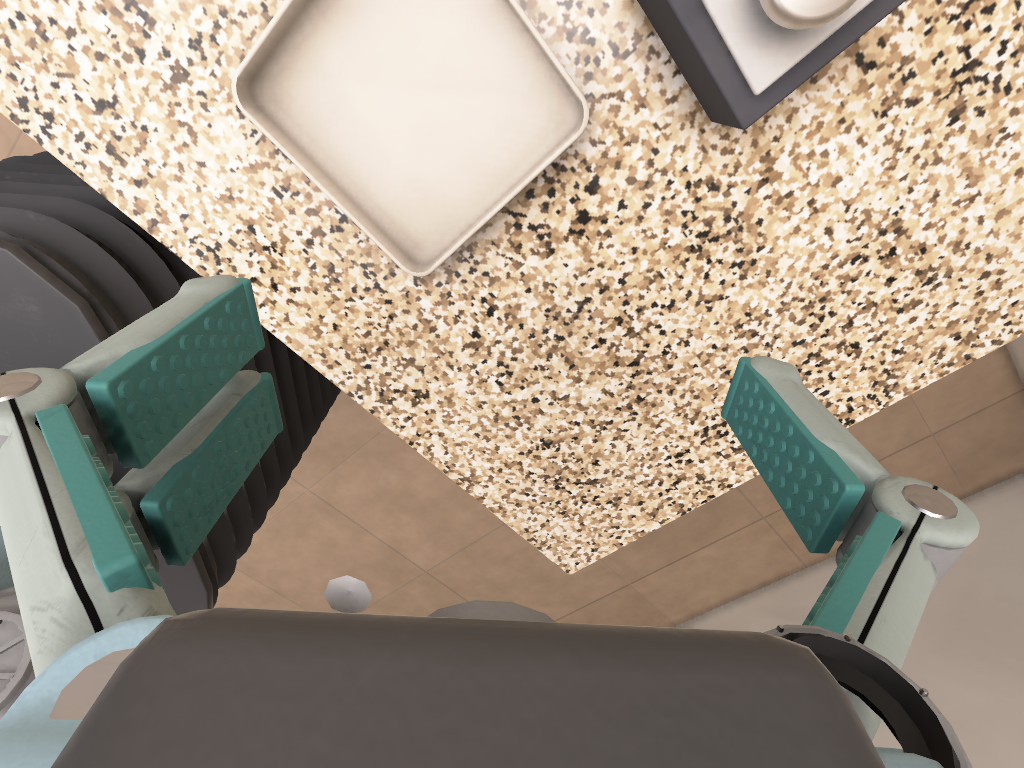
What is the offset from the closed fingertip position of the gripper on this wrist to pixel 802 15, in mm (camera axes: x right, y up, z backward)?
(121, 147, -73)

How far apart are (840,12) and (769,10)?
0.03 metres

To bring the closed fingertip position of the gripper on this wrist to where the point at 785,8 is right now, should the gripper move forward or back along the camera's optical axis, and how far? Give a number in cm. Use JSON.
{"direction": "forward", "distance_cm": 7.2}

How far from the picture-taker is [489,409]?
41.9 centimetres

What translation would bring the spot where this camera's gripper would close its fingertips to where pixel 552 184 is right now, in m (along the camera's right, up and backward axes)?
(0.029, 0.126, -0.194)

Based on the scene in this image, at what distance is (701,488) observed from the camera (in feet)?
1.50

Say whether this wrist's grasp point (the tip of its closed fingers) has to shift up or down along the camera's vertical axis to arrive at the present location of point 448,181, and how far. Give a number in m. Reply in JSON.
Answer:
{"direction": "up", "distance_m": 0.127}

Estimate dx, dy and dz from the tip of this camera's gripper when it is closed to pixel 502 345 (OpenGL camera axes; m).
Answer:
(-0.005, 0.026, -0.255)

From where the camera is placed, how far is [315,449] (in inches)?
63.81

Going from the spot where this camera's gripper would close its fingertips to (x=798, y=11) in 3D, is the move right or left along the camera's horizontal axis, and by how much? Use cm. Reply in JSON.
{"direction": "right", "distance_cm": 11.9}

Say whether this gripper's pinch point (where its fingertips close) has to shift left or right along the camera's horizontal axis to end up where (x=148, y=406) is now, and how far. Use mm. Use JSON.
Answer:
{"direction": "left", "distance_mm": 61}

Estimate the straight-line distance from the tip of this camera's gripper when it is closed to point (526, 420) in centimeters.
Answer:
29.4

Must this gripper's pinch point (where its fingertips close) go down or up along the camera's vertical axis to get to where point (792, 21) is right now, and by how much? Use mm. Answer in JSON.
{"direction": "up", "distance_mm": 146}

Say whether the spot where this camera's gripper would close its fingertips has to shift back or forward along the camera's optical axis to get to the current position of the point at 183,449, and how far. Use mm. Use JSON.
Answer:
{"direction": "back", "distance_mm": 28}

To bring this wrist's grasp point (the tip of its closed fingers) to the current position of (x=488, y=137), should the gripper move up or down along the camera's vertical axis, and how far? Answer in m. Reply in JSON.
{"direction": "up", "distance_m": 0.148}

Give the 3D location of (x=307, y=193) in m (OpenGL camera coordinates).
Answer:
(-0.135, 0.126, -0.333)

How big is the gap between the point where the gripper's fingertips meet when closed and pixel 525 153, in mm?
230

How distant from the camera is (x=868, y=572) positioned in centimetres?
7.3
